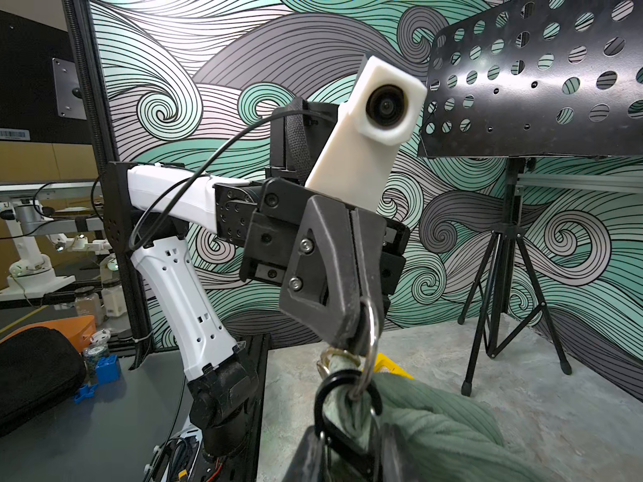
Estimate depth: pixel (592, 113). Answer in inches. Number only.
13.7
So how much further back is pixel (429, 222) than pixel (121, 186), then in inches? Number only.
14.3
Estimate the distance that separates pixel (429, 222) and pixel (151, 375). Answer in inches. Number only.
29.9
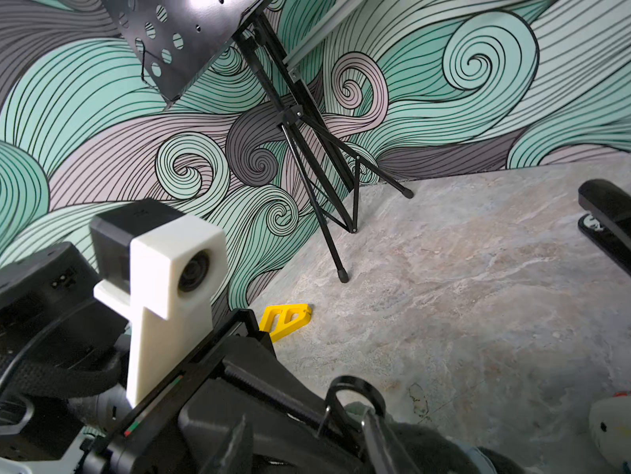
Estimate depth: pixel (246, 212). Answer in inches. Number only.
28.0
So how much further back is pixel (611, 152) than pixel (139, 407), then in inches? Number only.
11.1
Estimate the distance that separates pixel (462, 178) and pixel (4, 230). Answer in inches. Number only.
34.2
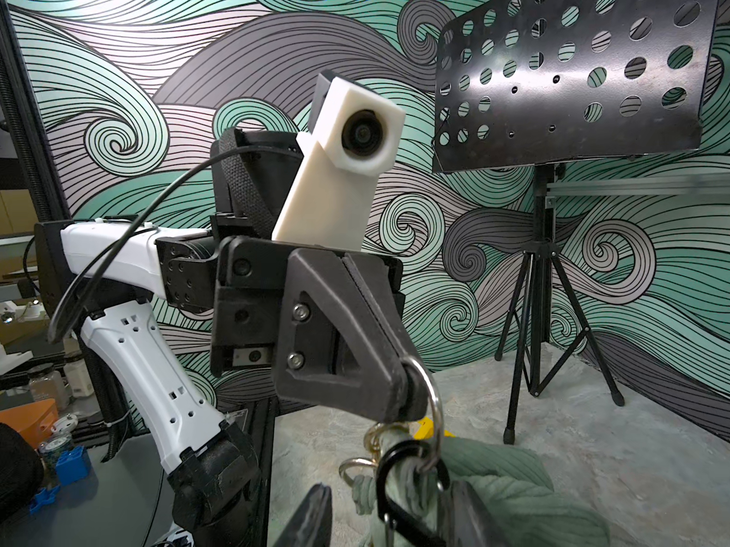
Estimate depth: pixel (81, 422). Answer in inches. Number only.
26.8
So how much further back is pixel (412, 61) than pixel (212, 445), then in inches? Number only.
10.8
Estimate the distance that separates pixel (412, 61) and pixel (275, 458). Answer in inches. Number only.
30.5
